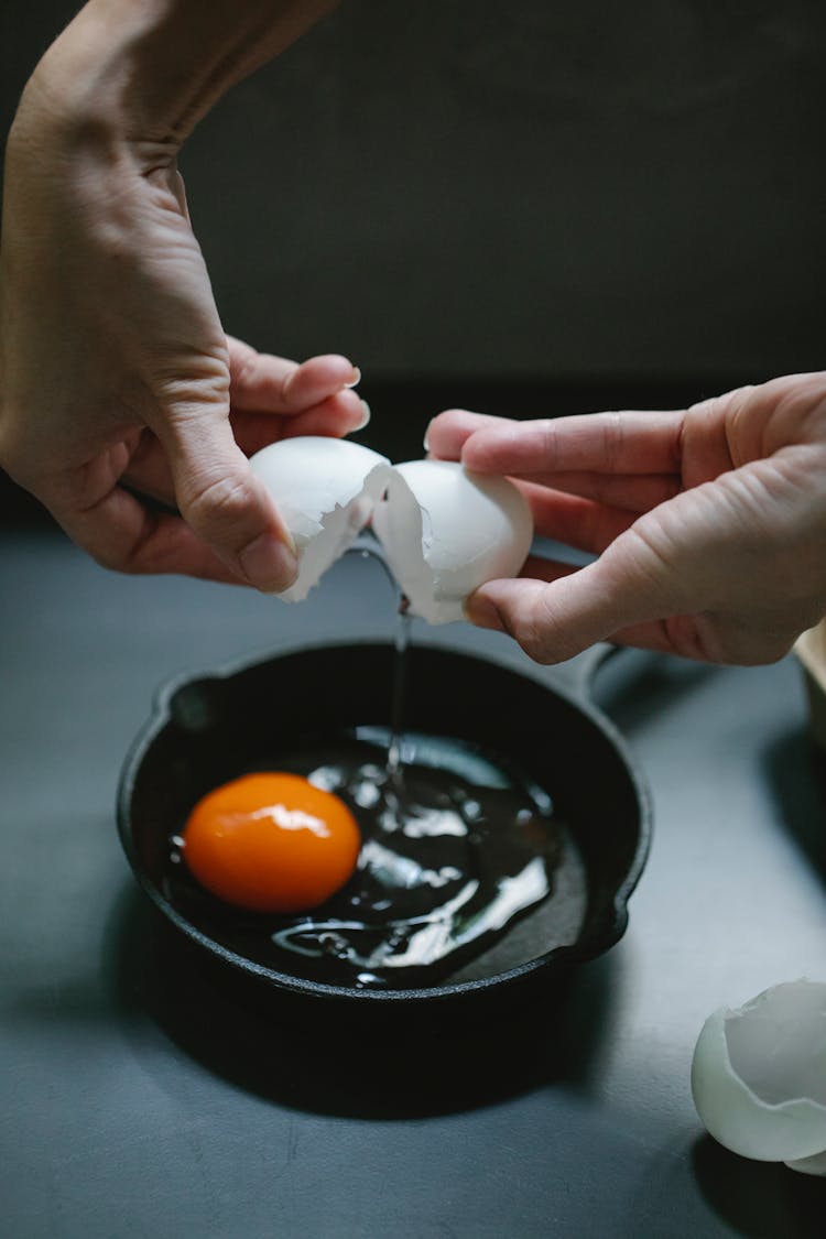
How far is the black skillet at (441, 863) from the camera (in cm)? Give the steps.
Edge pixels: (117, 823), (653, 823)
Actual size ≈ 14.6 cm
Apparent size = 653 - 117 = 536 px
Focal length ≈ 1910 px
Depth = focal length * actual size / apparent size = 1910 * 14.6 / 536 = 52.0 cm
